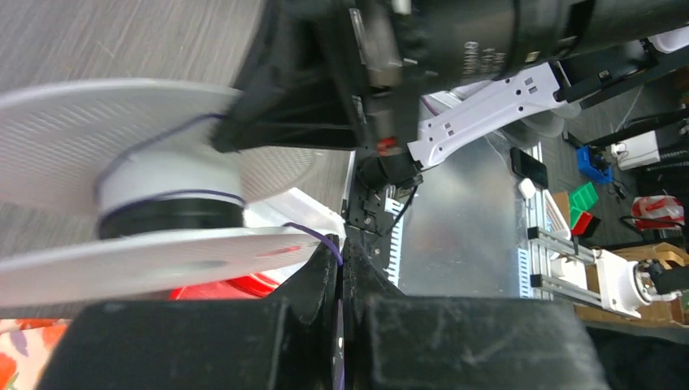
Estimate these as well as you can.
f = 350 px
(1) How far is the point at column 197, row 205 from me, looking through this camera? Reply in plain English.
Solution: I'd estimate 18.7 cm.
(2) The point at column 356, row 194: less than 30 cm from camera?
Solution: Nope
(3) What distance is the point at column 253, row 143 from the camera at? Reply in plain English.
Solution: Roughly 18.0 cm.
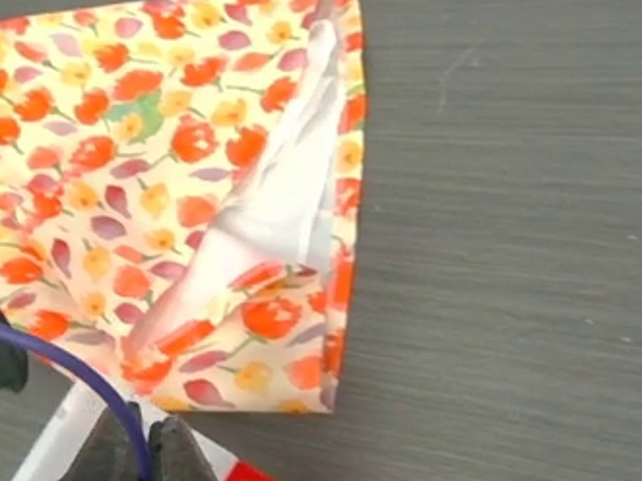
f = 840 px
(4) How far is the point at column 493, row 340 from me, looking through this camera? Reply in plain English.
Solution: I'd estimate 52.7 cm.
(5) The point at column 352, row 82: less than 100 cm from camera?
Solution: Yep
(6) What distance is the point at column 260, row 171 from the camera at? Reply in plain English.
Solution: Roughly 61.9 cm.
